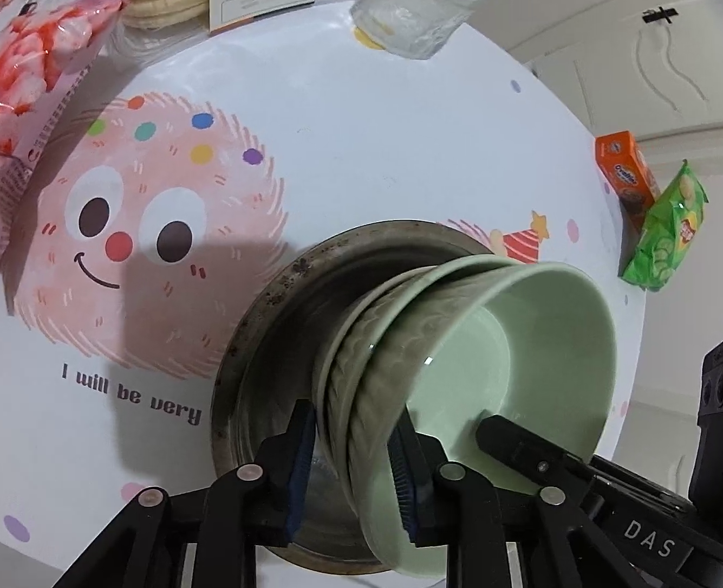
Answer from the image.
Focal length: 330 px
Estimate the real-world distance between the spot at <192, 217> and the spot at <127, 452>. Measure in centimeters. Just about 13.5 cm.
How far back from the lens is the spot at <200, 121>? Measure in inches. 6.2 in or so.
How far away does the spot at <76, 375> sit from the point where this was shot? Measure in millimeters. Depth: 127 mm.
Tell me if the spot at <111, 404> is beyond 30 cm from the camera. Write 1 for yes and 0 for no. 0
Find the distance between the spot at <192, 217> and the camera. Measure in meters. About 0.157 m from the camera.
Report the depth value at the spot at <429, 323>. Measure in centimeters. Its depth is about 8.4 cm.
